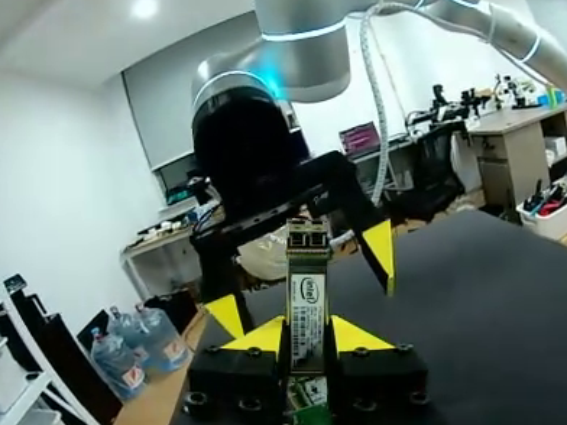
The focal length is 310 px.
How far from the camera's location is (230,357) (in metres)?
0.083

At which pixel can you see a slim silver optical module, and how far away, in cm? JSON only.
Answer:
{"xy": [307, 279], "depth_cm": 10.0}

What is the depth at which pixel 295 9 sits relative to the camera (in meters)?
0.262

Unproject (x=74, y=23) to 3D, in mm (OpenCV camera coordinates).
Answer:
(-1590, -1365, 1529)

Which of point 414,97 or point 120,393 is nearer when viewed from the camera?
point 120,393

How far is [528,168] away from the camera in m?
1.491

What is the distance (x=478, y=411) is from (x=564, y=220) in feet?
5.976

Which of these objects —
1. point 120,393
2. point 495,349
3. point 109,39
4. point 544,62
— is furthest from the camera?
point 109,39

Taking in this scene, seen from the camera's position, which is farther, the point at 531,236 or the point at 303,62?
the point at 531,236

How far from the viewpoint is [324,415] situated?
0.518ft

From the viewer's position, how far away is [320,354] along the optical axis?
0.099 metres

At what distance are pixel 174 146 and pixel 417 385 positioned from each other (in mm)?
3483

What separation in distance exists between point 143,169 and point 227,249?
11.486 ft

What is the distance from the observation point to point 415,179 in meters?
1.749

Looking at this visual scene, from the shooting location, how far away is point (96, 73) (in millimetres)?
2537

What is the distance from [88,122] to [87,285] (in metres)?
1.635

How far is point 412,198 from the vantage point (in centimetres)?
177.5

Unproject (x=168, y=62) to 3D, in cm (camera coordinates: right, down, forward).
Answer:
(-132.3, -166.3, 296.0)
